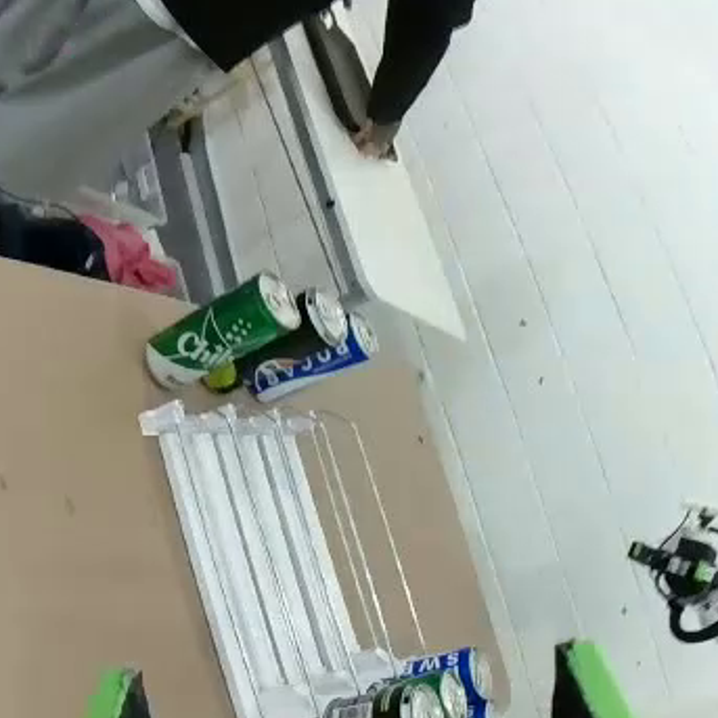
- width across the can at (x=248, y=317): 0.046 meters.
- the can at (x=248, y=317) compared to the rack at (x=289, y=645), nearer: The can.
- direct distance the can at (x=248, y=317)–the rack at (x=289, y=645): 0.291 meters.
